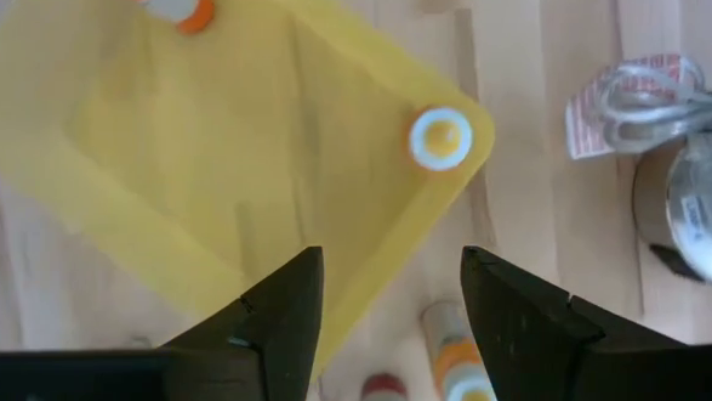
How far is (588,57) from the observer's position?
0.837 ft

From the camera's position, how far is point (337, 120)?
27.1cm

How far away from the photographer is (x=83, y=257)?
0.965ft

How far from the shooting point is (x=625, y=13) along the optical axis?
0.823 ft

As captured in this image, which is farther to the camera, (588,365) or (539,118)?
(539,118)

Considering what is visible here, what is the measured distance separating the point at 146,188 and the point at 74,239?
69 millimetres

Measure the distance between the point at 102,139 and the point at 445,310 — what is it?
26.9cm

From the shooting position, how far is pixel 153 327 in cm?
29.5

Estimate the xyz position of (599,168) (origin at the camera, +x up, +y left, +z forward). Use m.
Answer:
(0.022, -0.164, 0.261)

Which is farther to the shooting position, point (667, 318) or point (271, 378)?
point (667, 318)

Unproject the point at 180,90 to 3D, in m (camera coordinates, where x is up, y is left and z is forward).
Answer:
(0.077, 0.123, 0.277)

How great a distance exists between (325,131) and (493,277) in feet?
0.659

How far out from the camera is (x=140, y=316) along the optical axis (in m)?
0.295

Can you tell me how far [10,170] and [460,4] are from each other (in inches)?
13.48

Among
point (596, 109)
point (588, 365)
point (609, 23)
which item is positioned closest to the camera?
point (588, 365)

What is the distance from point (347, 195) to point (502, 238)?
11.1cm

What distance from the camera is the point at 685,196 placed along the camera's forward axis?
22.3 cm

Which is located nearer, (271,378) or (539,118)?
(271,378)

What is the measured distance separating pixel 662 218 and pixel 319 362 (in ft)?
0.730

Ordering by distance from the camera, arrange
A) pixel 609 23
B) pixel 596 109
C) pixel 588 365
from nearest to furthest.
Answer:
pixel 588 365, pixel 596 109, pixel 609 23

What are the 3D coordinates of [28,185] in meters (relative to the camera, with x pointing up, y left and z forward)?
(0.011, 0.241, 0.292)

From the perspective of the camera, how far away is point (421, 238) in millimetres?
274

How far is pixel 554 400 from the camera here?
0.068m
